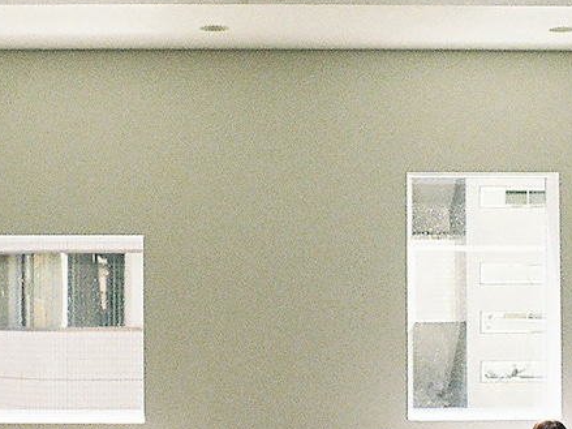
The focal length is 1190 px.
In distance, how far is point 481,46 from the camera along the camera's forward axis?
242 inches

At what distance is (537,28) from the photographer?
569cm

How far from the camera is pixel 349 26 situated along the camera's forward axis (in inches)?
221

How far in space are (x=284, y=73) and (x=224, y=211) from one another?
2.57ft

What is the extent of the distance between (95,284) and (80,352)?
0.37m

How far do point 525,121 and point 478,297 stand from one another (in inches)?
38.3

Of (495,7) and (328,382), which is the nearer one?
(495,7)

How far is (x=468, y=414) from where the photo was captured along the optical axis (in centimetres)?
621

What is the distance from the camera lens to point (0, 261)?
634cm

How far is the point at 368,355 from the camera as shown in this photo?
6107 millimetres

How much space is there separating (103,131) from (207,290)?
986mm

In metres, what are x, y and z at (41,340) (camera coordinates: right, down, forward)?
(-1.31, 0.68, 6.35)

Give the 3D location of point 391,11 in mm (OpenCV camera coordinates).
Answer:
(467, -900, 5284)

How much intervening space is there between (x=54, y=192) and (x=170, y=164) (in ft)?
2.02

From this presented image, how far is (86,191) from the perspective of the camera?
20.1 ft

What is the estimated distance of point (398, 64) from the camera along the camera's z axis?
6.21 m

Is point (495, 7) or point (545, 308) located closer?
point (495, 7)

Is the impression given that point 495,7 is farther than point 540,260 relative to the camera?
No

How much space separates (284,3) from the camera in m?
4.54

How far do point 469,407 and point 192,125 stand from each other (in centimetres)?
210

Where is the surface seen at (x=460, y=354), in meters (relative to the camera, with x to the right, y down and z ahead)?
(0.94, 0.75, 6.38)
